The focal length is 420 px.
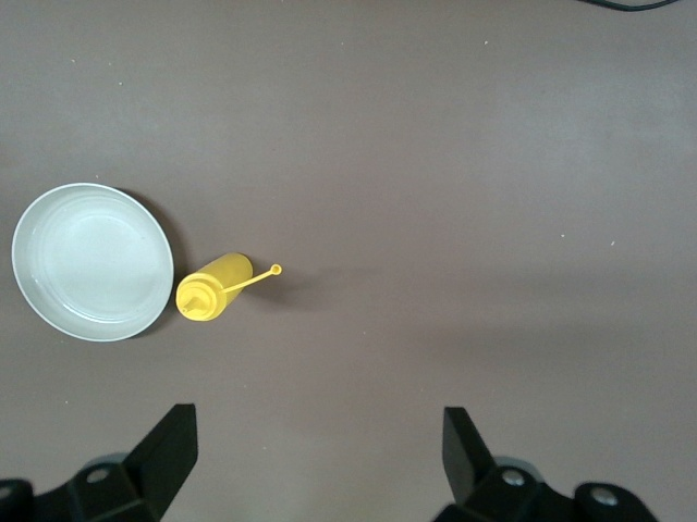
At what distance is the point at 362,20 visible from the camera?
48.3 centimetres

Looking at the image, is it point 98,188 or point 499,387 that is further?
point 499,387

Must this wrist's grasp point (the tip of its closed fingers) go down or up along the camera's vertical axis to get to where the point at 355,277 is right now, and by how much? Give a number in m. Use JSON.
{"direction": "up", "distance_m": 0.041}

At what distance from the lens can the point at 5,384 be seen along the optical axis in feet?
1.864

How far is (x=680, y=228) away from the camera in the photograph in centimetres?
52.5

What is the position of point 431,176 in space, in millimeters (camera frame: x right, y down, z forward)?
(98, -106, 515)

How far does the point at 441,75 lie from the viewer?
494 mm

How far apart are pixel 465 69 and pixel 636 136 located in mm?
224

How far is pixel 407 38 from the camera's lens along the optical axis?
486mm

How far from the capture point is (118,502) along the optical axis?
0.095m

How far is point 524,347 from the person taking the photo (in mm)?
554

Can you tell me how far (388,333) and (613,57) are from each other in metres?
0.427

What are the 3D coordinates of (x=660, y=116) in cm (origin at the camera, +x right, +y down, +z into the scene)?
(37.1, -17.6, 50.1)

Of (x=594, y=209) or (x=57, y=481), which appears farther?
(x=57, y=481)

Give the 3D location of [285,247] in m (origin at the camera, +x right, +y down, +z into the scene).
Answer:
(-0.082, -0.020, 0.530)

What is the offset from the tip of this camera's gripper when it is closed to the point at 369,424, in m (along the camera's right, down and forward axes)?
(0.036, 0.162, 0.411)

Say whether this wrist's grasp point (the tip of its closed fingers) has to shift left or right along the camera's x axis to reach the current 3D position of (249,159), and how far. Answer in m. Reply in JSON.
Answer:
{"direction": "left", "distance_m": 0.112}

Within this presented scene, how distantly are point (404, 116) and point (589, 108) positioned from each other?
222 millimetres

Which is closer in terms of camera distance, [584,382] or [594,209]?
[594,209]

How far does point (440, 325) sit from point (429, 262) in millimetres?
85

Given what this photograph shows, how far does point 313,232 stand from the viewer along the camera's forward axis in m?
0.527

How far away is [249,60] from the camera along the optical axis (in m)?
0.491

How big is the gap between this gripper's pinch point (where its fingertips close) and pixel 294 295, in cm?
38.3

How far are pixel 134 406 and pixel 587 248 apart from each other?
25.01 inches

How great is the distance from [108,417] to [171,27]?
0.511 metres
